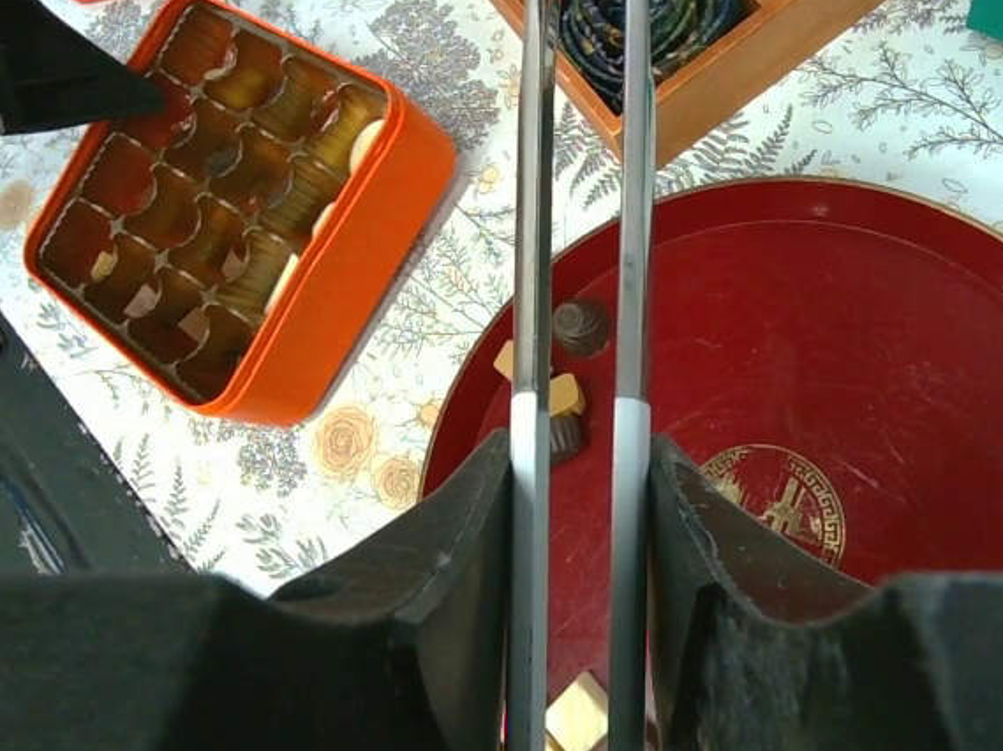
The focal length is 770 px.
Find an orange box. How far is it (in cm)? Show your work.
Location: (222, 240)
Edges: (145, 372), (327, 56)
Size in the image = sqrt((327 - 145)^2 + (372 - 56)^2) = 365 px
Actual size ≈ 19.0 cm
Depth = focal length * actual size / size in the image = 770 * 19.0 / 365 = 40.1 cm
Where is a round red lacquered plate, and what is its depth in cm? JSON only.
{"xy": [903, 392], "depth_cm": 31.7}
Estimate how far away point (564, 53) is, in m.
0.369
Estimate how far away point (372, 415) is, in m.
0.402
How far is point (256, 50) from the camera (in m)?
0.422
